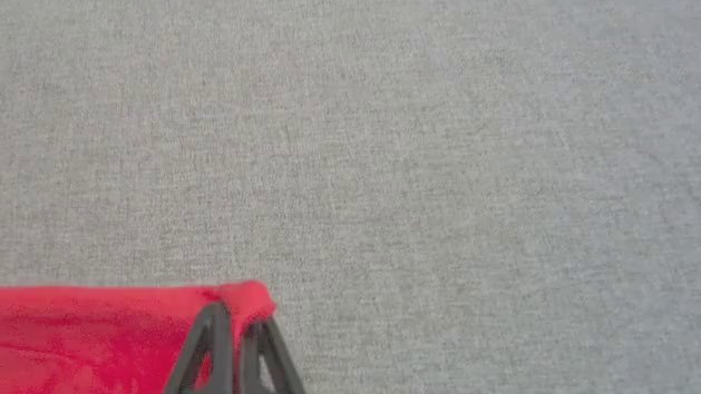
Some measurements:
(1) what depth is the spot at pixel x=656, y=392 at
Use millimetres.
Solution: Around 189 millimetres.
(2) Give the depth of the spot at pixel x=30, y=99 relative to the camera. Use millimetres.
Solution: I'd estimate 231 millimetres.
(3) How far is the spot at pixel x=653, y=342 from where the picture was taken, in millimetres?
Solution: It's about 199 millimetres away.
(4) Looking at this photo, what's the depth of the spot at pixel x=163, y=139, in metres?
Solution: Roughly 0.223 metres.
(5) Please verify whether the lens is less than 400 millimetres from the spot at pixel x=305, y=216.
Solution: yes
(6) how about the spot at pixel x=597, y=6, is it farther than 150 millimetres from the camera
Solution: yes
